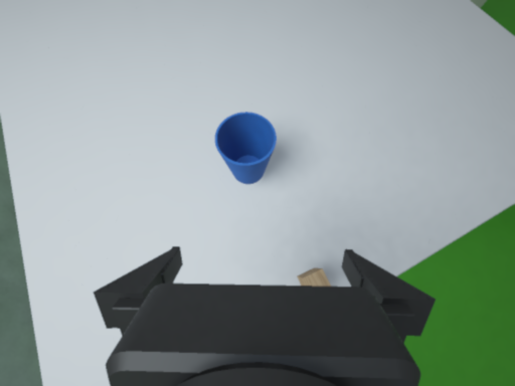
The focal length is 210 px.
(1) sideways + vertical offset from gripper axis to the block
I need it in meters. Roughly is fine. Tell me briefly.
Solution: Shift it 0.07m right and 0.10m down.
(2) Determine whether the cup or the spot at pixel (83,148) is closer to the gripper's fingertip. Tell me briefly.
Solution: Closest is the cup.
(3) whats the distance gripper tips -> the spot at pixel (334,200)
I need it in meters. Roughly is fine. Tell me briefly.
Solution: That's about 0.23m.
